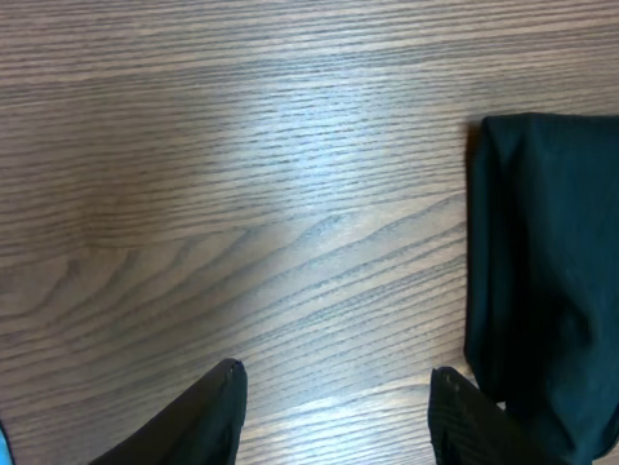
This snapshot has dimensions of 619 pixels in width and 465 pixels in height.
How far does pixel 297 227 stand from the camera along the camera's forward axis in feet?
0.82

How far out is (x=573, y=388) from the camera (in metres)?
0.23

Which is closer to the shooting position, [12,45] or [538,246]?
[12,45]

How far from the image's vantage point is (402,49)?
0.794ft

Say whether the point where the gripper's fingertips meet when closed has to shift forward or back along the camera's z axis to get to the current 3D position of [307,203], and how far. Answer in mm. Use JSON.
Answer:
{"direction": "forward", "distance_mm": 154}

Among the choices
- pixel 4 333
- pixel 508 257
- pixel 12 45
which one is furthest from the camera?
pixel 508 257

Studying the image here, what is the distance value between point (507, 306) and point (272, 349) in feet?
0.52

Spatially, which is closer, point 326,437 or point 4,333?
point 4,333

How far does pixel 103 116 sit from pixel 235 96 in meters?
0.07

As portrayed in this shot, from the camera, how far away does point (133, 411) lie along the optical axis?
254mm

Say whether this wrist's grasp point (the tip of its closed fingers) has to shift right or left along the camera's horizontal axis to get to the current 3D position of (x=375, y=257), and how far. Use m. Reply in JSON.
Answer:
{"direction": "right", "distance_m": 0.036}

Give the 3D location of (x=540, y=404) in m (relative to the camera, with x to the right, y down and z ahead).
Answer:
(0.139, 0.103, 0.239)

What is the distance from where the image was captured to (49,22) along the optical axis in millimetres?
214

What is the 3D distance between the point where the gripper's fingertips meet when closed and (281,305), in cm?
16.4

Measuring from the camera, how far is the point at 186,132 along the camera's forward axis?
232 mm

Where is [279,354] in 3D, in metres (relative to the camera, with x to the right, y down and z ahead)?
(-0.018, 0.076, 0.263)

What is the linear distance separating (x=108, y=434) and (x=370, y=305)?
6.85 inches

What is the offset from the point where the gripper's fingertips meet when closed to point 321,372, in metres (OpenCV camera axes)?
(0.002, 0.056, 0.175)

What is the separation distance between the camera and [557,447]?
0.24m

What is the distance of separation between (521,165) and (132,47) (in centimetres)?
22.4

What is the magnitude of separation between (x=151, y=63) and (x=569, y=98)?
0.844 ft

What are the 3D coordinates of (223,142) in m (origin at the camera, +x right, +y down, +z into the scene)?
(-0.047, -0.050, 0.236)

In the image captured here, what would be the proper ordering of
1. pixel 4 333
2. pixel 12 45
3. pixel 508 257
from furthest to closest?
1. pixel 508 257
2. pixel 4 333
3. pixel 12 45

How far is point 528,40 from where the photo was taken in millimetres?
253

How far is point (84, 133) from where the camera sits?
0.23 m

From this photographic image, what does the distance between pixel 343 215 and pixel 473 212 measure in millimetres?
86
